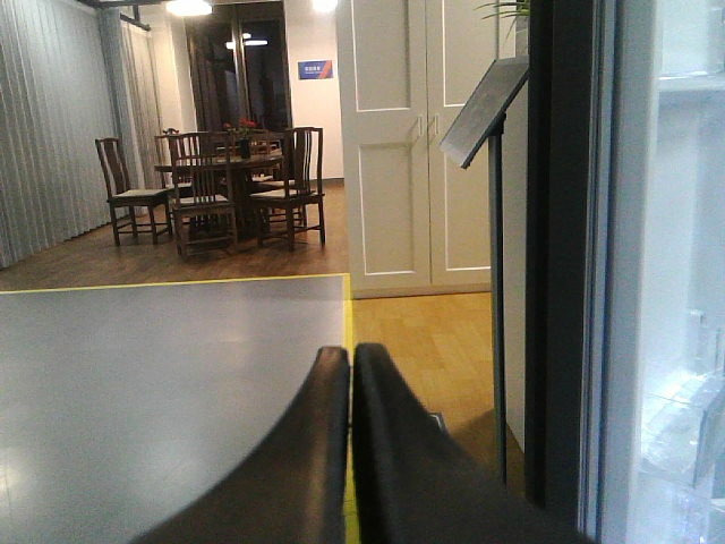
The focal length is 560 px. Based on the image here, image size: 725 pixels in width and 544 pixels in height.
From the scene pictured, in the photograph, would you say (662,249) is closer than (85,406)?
Yes

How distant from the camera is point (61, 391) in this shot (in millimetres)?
2452

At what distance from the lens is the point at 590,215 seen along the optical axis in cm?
51.3

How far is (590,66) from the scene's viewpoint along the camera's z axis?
0.487 metres

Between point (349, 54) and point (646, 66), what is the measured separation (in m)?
2.888

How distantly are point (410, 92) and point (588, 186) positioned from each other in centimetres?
282.5

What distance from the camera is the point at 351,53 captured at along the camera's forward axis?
3.194 metres

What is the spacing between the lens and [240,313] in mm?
3328

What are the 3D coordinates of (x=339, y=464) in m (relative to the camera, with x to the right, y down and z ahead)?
(-0.001, 0.029, 0.076)

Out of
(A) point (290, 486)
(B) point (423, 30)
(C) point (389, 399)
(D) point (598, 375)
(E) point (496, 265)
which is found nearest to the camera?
(A) point (290, 486)

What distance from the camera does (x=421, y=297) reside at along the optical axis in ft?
11.298

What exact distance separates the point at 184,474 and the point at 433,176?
214.7cm

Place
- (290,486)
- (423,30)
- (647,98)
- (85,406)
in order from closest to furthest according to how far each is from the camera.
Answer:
(290,486) → (647,98) → (85,406) → (423,30)

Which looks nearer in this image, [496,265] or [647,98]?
[647,98]

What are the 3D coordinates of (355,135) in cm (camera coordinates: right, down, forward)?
(3.0, -65.0, 329.3)

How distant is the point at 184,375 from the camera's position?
254.0 cm

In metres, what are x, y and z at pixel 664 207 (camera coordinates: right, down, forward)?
(0.348, -0.042, 0.627)

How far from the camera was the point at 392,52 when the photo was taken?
3168 millimetres

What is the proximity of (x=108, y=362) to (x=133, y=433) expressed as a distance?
78.2 cm

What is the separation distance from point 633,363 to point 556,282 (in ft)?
0.325

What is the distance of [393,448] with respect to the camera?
3.10 inches

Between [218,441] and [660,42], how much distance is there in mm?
1878

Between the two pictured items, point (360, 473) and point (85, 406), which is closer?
point (360, 473)
